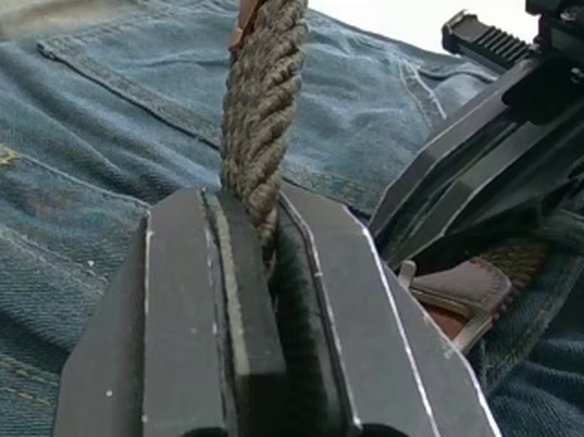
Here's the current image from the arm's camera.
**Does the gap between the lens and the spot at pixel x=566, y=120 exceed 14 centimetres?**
Yes

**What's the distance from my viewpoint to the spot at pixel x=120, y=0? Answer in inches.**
About 16.2 inches

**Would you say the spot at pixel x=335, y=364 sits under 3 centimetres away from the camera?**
No

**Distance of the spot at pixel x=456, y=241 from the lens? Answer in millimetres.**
About 190 millimetres

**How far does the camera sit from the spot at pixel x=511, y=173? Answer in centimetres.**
About 18.7 centimetres

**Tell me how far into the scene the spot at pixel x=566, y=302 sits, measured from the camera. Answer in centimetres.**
About 23.0 centimetres

